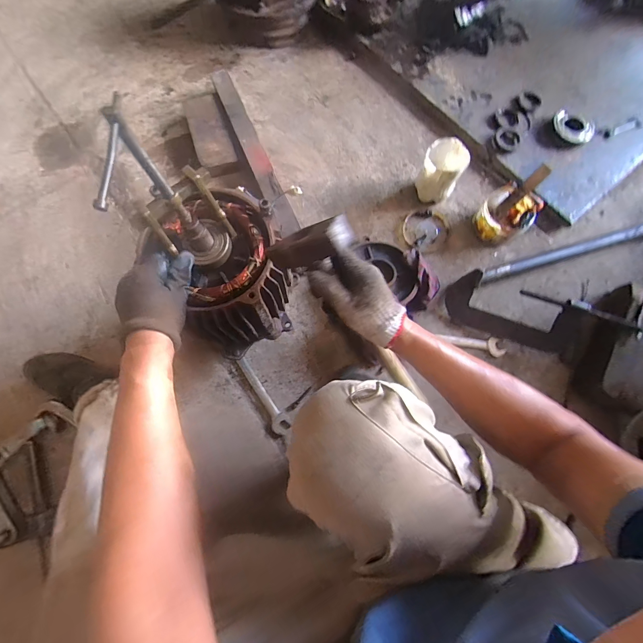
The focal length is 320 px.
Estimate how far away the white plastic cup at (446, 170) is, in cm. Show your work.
Edge pixels: (459, 139), (420, 201)
Actual span ≈ 17.8 cm
Span in the image = √((459 − 420)² + (201 − 139)²) = 73 px
Distance = focal length × actual span / span in the image = 320 × 17.8 / 73 = 78.0 cm
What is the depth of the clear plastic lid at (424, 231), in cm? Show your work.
Edge pixels: (400, 231), (448, 231)
Actual span ≈ 12.1 cm
Span in the image = 448 − 400 = 48 px
Distance = focal length × actual span / span in the image = 320 × 12.1 / 48 = 80.7 cm
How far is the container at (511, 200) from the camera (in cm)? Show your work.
Edge pixels: (473, 216), (550, 173)
Actual span ≈ 21.1 cm
Span in the image = √((550 − 473)² + (216 − 173)²) = 88 px
Distance = focal length × actual span / span in the image = 320 × 21.1 / 88 = 76.7 cm
